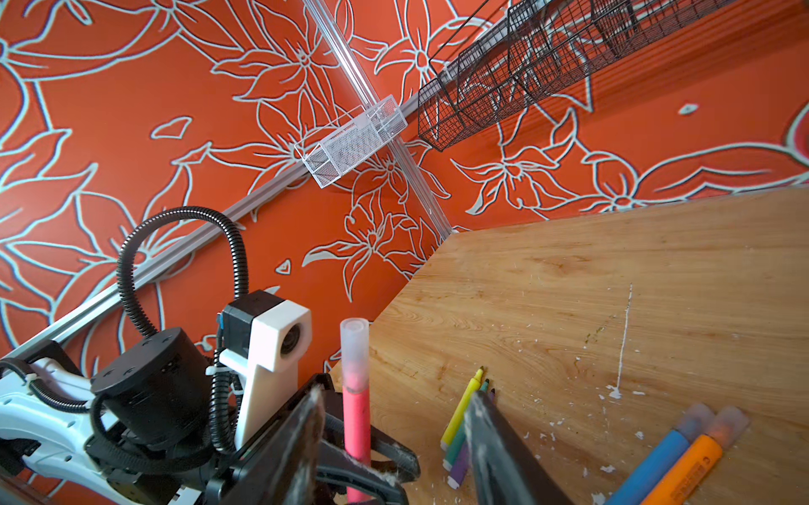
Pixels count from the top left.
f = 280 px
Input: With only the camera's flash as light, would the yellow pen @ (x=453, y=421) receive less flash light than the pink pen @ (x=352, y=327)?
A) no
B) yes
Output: B) yes
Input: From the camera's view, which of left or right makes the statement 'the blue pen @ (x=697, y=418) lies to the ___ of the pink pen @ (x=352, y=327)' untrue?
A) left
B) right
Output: A) left
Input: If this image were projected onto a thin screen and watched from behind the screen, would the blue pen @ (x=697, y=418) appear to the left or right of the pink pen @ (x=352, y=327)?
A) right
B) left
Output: B) left
